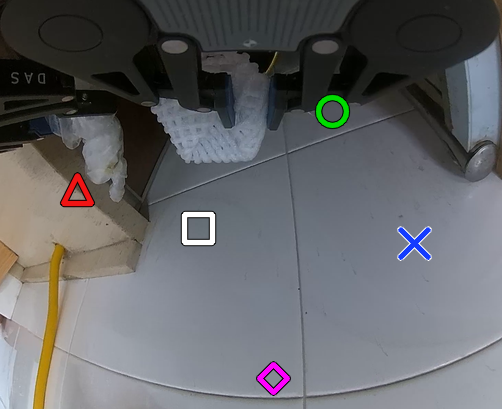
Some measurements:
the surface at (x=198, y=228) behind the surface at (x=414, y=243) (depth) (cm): 12.2
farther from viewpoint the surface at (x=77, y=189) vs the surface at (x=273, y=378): surface at (x=77, y=189)
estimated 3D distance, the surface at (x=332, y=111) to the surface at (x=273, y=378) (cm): 29.0
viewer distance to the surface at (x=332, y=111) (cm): 29.3
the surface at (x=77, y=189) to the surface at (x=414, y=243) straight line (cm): 32.3
